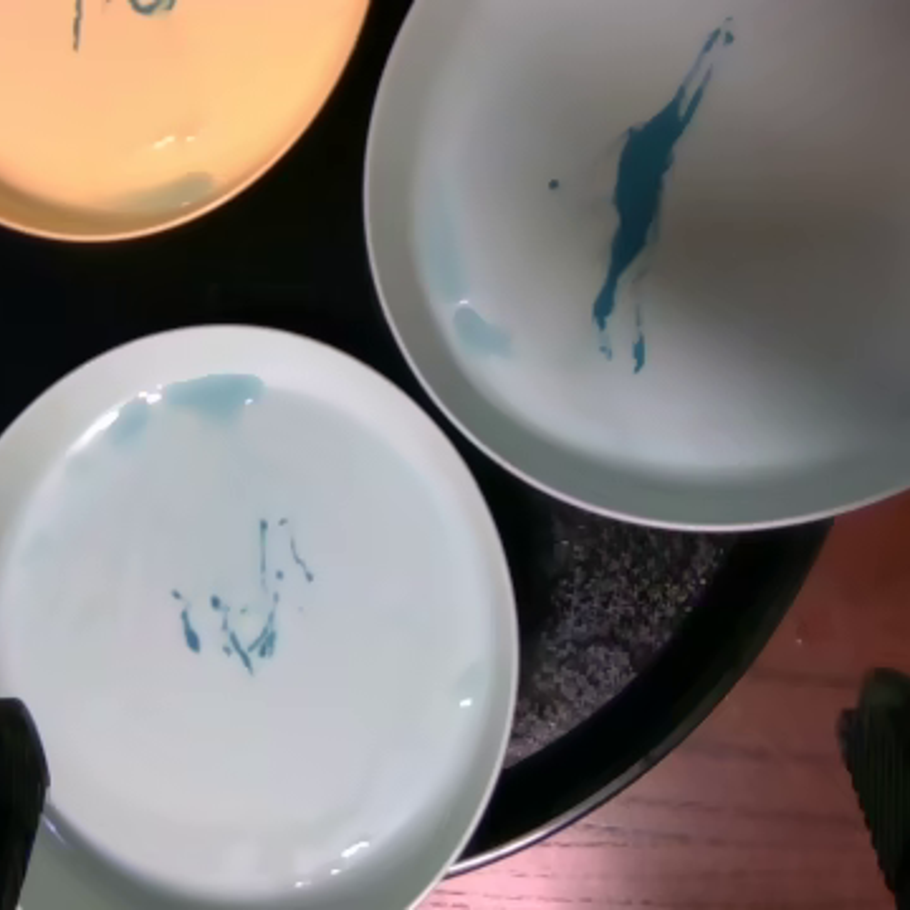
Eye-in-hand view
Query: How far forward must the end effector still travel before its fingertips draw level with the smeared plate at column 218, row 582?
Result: approximately 5.5in
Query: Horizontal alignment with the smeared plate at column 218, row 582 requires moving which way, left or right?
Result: left
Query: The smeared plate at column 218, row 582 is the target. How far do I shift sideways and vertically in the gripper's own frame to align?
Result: left: 2.5in, then down: 2.7in
